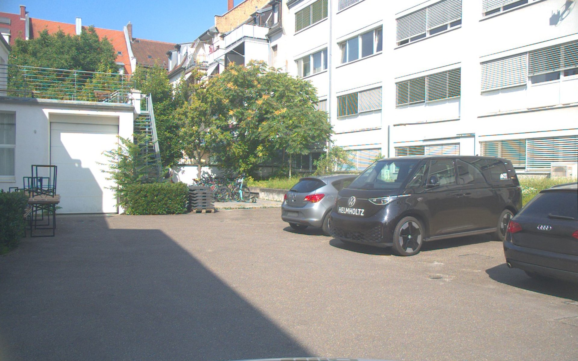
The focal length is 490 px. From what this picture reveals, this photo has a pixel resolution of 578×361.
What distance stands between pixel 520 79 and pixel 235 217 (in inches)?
464

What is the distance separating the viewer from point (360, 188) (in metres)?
10.1

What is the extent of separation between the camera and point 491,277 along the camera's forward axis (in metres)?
7.50

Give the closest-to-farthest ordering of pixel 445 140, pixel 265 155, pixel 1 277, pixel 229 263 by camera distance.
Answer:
pixel 1 277, pixel 229 263, pixel 445 140, pixel 265 155

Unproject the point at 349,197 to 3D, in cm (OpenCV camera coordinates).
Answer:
(113, 39, 992)

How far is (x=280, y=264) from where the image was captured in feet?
26.9

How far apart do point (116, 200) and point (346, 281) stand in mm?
14711

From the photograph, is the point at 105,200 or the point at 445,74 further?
the point at 445,74

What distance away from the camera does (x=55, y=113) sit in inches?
706

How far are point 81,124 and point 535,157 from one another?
17.2m

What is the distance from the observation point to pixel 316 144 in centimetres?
3112

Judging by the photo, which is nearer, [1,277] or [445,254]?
[1,277]

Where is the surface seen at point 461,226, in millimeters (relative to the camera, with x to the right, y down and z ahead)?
(3493, 966, 10095)

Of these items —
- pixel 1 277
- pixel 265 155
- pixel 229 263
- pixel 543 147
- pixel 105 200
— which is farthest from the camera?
pixel 265 155

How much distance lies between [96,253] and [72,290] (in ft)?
9.01

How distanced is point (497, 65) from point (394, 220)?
512 inches

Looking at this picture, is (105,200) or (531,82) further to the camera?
(105,200)

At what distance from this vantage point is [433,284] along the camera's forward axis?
7.09m

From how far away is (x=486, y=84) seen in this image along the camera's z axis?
19.8 m

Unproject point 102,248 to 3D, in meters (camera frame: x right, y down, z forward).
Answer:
(-3.75, 1.32, 9.52)

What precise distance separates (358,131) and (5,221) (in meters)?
20.8

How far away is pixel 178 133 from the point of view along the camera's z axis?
30.5 meters

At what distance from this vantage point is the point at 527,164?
713 inches
